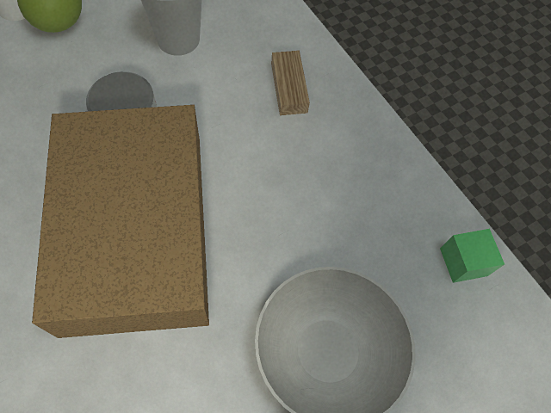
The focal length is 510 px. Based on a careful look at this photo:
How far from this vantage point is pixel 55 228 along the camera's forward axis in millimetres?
509

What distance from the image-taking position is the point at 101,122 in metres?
0.566

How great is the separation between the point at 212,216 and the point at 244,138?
11.7 centimetres

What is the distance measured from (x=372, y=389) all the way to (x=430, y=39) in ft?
5.390

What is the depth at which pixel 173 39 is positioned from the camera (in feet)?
2.209

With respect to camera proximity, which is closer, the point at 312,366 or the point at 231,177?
the point at 312,366

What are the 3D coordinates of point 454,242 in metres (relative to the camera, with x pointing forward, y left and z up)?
(0.569, -0.194, -0.039)

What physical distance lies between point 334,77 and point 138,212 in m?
0.343

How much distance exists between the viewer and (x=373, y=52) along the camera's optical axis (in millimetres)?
1844

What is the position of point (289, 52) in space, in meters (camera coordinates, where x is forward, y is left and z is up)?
(0.692, -0.019, 0.208)

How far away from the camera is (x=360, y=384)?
1.733ft

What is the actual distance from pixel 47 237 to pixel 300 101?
0.345 metres

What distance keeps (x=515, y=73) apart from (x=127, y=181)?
1.690 meters

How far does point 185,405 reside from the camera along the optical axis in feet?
1.692

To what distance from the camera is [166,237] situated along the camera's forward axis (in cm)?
51.1

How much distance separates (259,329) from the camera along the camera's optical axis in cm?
50.6

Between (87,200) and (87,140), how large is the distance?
7.4cm

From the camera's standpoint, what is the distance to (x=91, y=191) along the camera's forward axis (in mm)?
529

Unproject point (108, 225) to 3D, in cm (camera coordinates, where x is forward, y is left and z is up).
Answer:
(51.3, 17.0, -2.0)
